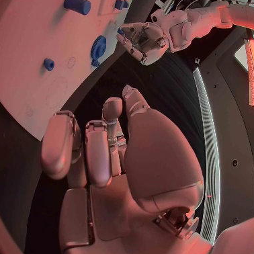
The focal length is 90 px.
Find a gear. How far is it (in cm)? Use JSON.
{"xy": [98, 47], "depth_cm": 21.1}
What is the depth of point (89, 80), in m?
0.324
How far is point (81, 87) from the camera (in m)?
0.286
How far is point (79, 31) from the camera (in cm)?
12.5
